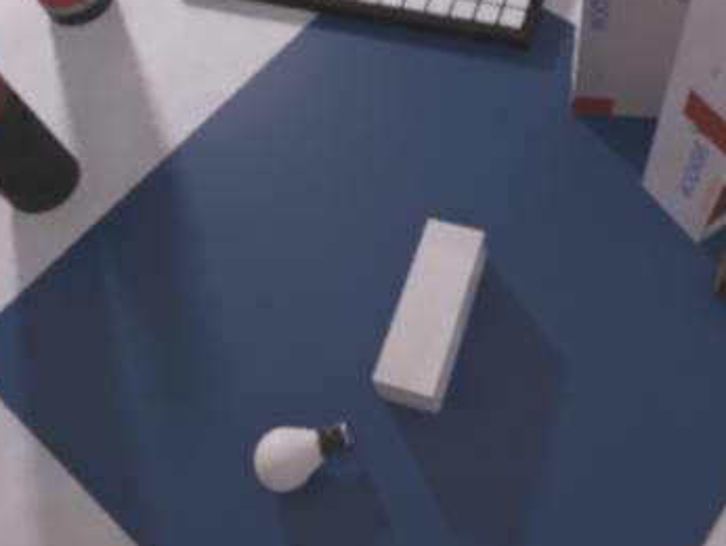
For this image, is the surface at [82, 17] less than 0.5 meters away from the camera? no
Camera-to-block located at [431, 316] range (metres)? 0.484
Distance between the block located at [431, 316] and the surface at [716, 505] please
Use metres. 0.186
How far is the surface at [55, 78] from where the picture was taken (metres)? 0.653
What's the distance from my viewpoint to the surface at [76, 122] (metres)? 0.632
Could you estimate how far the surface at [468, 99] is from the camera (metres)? 0.583
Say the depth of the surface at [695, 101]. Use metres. 0.416
